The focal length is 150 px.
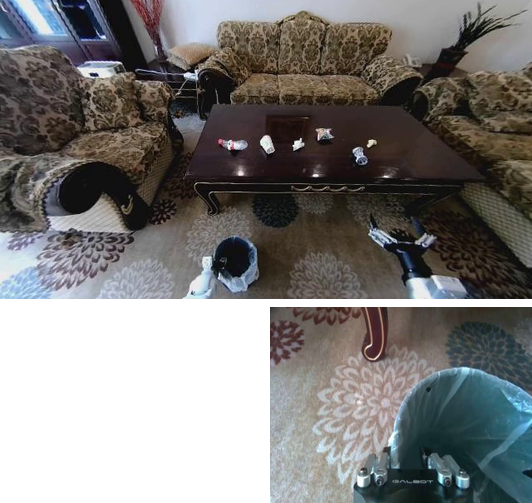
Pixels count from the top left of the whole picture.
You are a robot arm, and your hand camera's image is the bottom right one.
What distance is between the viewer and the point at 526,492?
218 mm

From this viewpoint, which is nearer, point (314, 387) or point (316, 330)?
point (314, 387)

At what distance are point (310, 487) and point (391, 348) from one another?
0.497 metres

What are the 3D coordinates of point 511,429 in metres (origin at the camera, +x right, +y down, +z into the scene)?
(0.168, 0.028, 0.223)

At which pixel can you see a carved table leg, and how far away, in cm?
(375, 327), 53.8 cm

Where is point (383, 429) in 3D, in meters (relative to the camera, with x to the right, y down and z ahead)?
(-0.062, 0.062, 0.501)

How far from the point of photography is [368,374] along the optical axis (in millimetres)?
601

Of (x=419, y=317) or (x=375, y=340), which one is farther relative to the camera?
(x=419, y=317)

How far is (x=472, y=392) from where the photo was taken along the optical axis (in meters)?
0.221

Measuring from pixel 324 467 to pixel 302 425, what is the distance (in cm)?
14.6

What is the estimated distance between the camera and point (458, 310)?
0.805 metres

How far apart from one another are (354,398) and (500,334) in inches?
29.00

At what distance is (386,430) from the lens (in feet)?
1.632

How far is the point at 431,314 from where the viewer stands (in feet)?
2.578

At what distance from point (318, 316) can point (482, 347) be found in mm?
831

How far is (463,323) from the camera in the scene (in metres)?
0.759

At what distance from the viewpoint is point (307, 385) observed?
22.21 inches

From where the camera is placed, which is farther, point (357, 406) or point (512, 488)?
point (357, 406)
